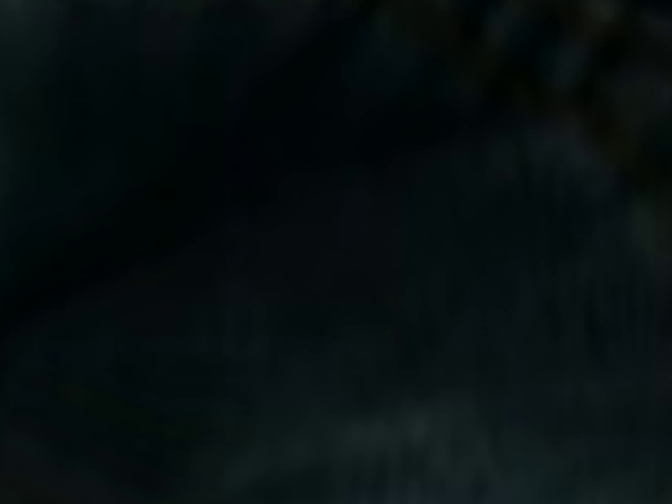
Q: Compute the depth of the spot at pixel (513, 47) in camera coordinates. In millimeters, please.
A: 102
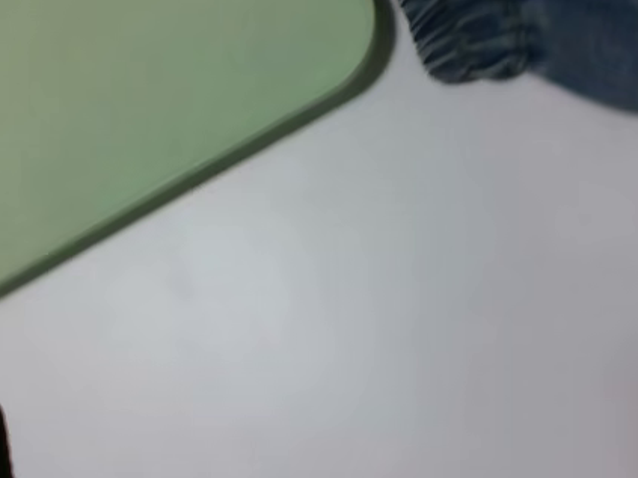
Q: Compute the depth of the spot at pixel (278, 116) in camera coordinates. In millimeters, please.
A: 389
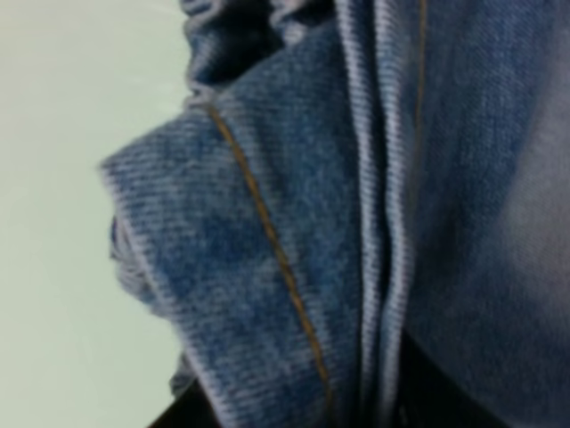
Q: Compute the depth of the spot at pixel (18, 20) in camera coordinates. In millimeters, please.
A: 219
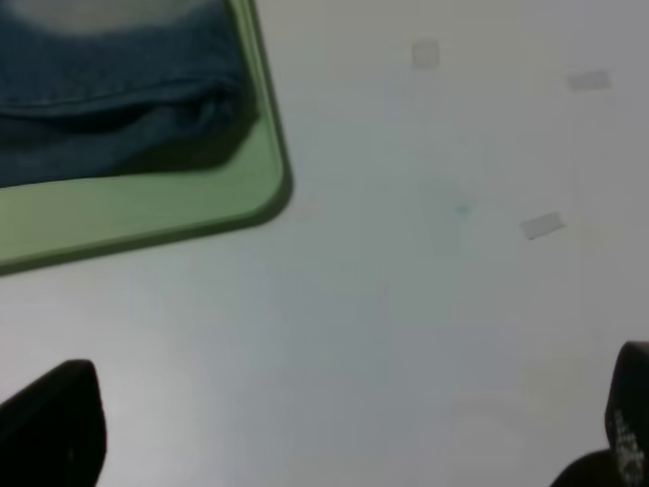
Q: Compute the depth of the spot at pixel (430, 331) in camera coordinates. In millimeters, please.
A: 374
